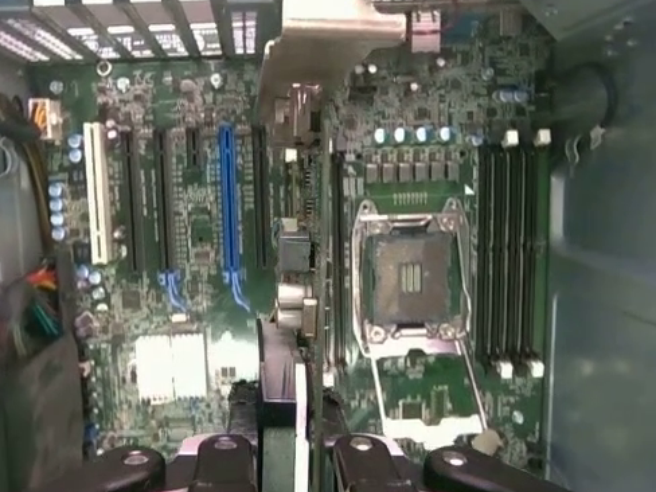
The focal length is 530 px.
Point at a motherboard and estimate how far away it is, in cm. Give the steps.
Pixel: (182, 211)
Edges: (54, 238), (544, 242)
Size in the image = √((544 − 54)² + (242 − 238)²) = 490 px
Physical size ≈ 31.5 cm
Distance from the camera = focal length × physical size ÷ size in the image = 530 × 31.5 ÷ 490 = 34.1 cm
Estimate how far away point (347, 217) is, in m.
0.340
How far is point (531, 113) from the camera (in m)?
0.333
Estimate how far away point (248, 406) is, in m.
0.136
